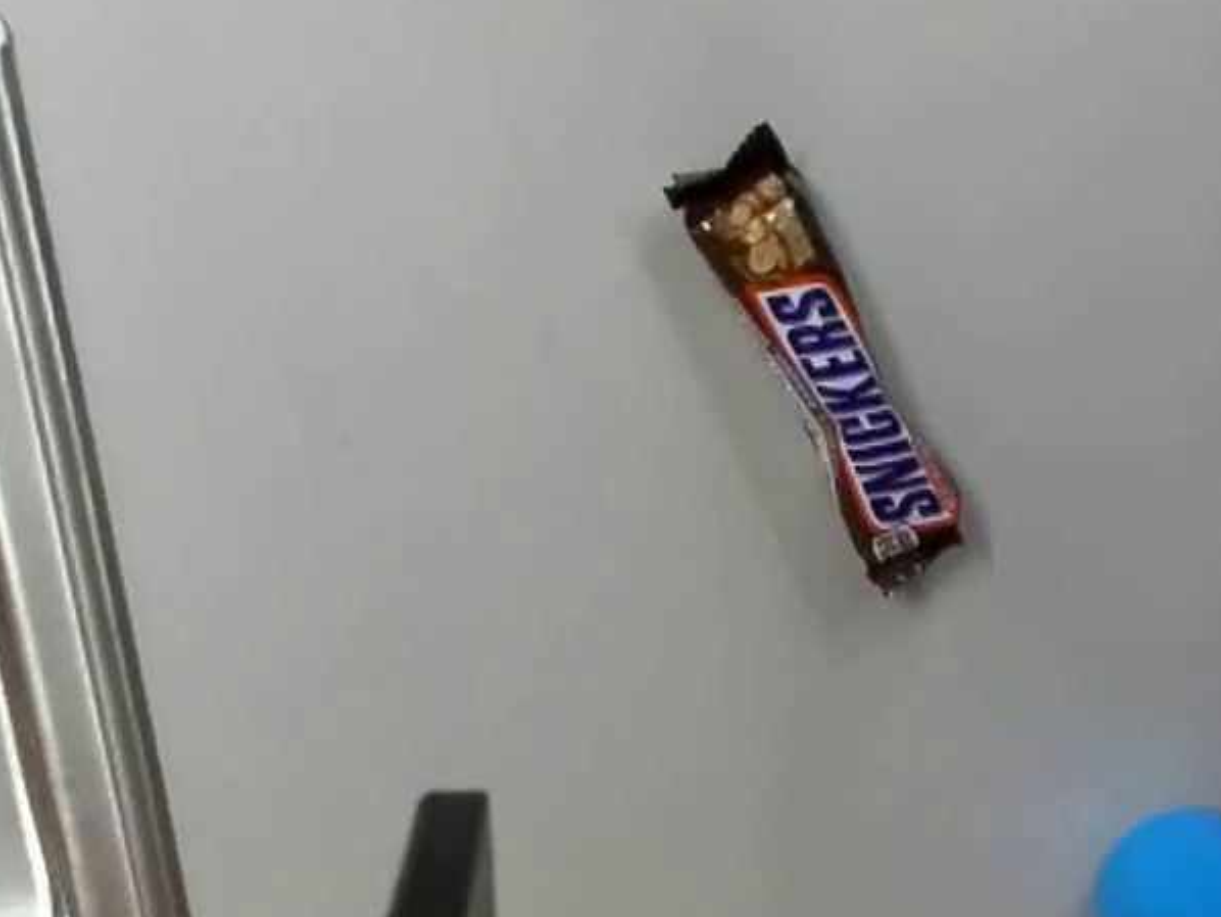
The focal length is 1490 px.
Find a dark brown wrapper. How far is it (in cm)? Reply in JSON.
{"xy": [738, 203], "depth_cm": 39.0}
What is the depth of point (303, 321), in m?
0.41
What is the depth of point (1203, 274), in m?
0.43
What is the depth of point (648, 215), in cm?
40.9
